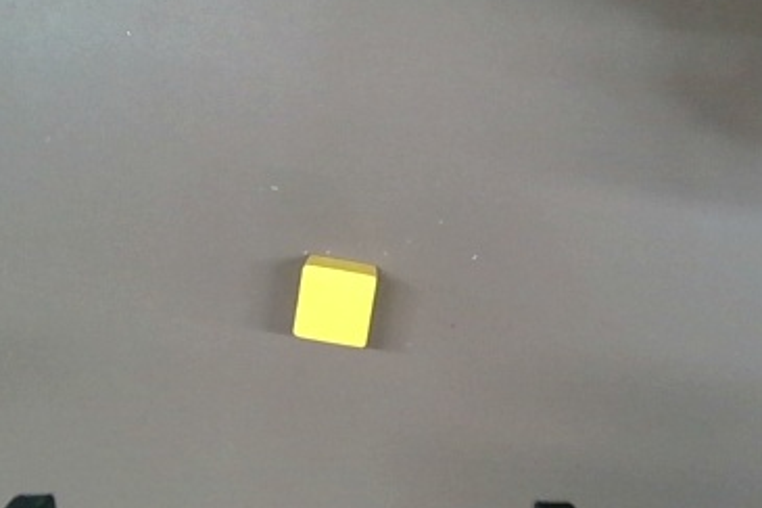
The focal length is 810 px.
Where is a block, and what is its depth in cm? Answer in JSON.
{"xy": [335, 306], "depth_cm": 53.6}
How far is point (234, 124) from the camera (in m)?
0.572
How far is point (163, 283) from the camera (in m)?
0.586
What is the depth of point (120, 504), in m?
0.606
